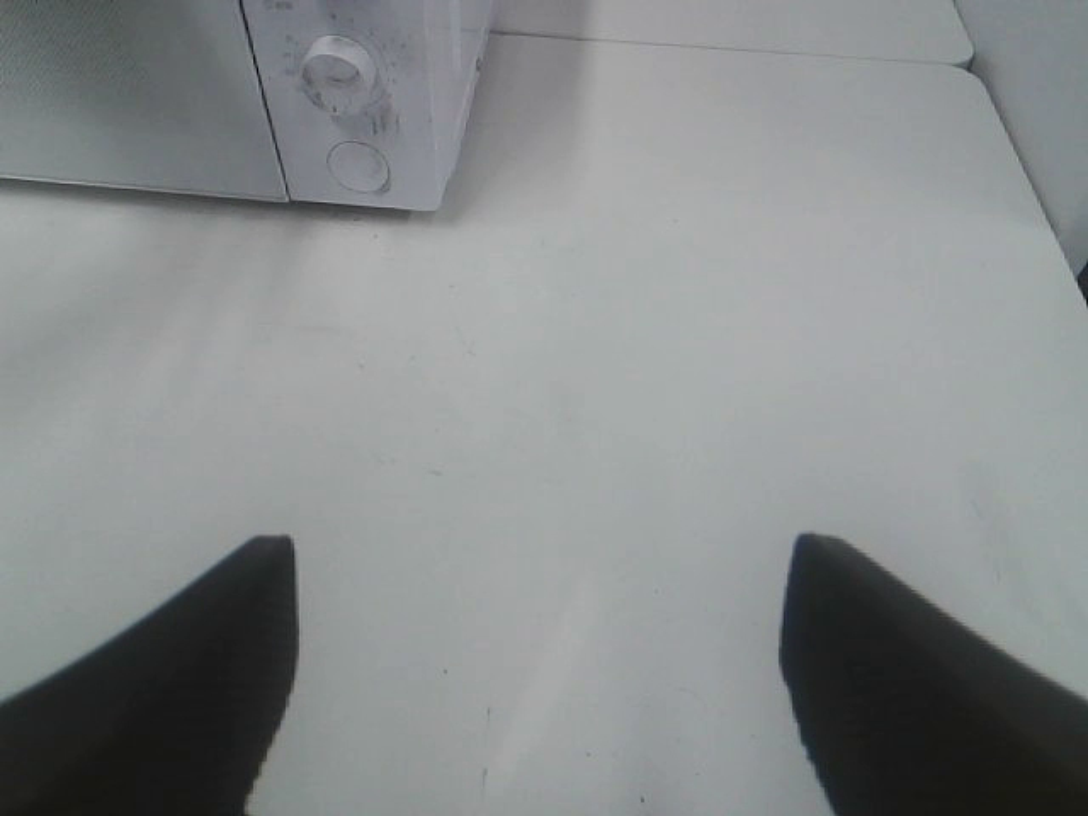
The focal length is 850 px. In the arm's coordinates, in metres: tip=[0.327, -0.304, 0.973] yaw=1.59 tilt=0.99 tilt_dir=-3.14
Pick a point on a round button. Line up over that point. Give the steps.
Round button: pixel (354, 165)
Spot straight below the gripper: below the image
Error right in the image ≈ -0.098 m
Error up in the image ≈ 0.346 m
Image right, in the arm's axes = (cos(yaw), sin(yaw)) = (cos(1.59), sin(1.59)) = (-0.019, 1.000)
Image up, in the arm's axes = (-sin(yaw), cos(yaw)) = (-1.000, -0.019)
Move = error right × image right + error up × image up = -0.098 × (-0.019, 1.000) + 0.346 × (-1.000, -0.019) = (-0.344, -0.105) m
New position = tip + move = (0.327, -0.304) + (-0.344, -0.105) = (-0.017, -0.409) m
Length of the move = √((-0.344)² + (-0.105)²) = 0.360 m
Lined up before the move (within 0.02 m)? 0.360 ≥ 0.02, so no
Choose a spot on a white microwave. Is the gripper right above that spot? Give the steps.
White microwave: pixel (206, 94)
Spot straight below the gripper: below the image
Error right in the image ≈ -0.174 m
Error up in the image ≈ 0.357 m
Image right, in the arm's axes = (cos(yaw), sin(yaw)) = (cos(1.59), sin(1.59)) = (-0.019, 1.000)
Image up, in the arm's axes = (-sin(yaw), cos(yaw)) = (-1.000, -0.019)
Move = error right × image right + error up × image up = -0.174 × (-0.019, 1.000) + 0.357 × (-1.000, -0.019) = (-0.354, -0.181) m
New position = tip + move = (0.327, -0.304) + (-0.354, -0.181) = (-0.027, -0.485) m
Length of the move = √((-0.354)² + (-0.181)²) = 0.398 m
Lined up (within 0.02 m)? 0.398 ≥ 0.02, so no
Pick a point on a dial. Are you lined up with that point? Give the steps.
Dial: pixel (337, 70)
Spot straight below the gripper: below the image
Error right in the image ≈ -0.095 m
Error up in the image ≈ 0.334 m
Image right, in the arm's axes = (cos(yaw), sin(yaw)) = (cos(1.59), sin(1.59)) = (-0.019, 1.000)
Image up, in the arm's axes = (-sin(yaw), cos(yaw)) = (-1.000, -0.019)
Move = error right × image right + error up × image up = -0.095 × (-0.019, 1.000) + 0.334 × (-1.000, -0.019) = (-0.332, -0.101) m
New position = tip + move = (0.327, -0.304) + (-0.332, -0.101) = (-0.005, -0.405) m
Length of the move = √((-0.332)² + (-0.101)²) = 0.347 m
Lined up (within 0.02 m)? 0.347 ≥ 0.02, so no
